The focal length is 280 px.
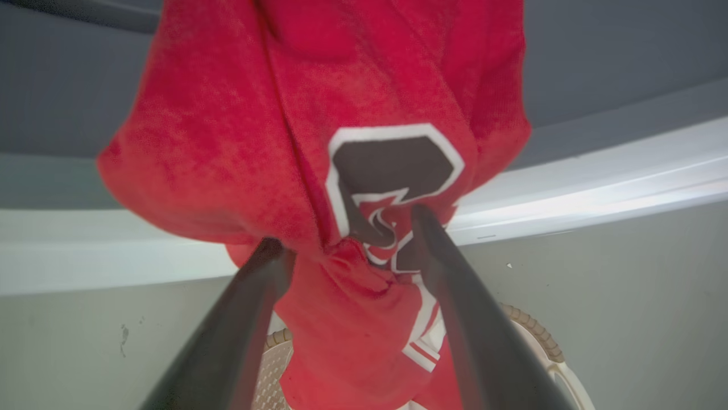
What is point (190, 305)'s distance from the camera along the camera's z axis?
1.215 ft

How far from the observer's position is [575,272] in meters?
0.405

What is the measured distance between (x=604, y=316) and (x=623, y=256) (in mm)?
99

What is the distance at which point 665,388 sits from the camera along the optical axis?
1.184 feet

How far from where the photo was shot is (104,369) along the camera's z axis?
35.0 cm

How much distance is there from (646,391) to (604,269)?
0.566 ft

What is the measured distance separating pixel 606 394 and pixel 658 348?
0.109 metres

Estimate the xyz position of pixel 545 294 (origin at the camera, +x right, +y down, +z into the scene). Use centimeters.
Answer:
(26.4, 13.8, 39.5)

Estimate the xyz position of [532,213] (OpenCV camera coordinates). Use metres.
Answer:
(0.096, 0.009, 0.156)

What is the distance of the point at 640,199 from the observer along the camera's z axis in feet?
0.444

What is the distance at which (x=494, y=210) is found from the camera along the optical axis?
0.520ft

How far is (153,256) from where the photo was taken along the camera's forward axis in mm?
140

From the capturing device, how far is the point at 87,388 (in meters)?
0.343

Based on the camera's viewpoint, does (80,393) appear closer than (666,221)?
Yes

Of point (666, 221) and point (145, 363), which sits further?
point (666, 221)

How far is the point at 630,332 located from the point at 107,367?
72.5 cm

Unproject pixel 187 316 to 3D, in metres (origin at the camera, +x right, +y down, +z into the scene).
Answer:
(-0.232, 0.158, 0.367)

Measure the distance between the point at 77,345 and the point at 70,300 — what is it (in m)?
0.062

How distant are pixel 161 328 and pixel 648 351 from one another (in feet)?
2.233

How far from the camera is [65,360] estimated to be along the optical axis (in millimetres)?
351
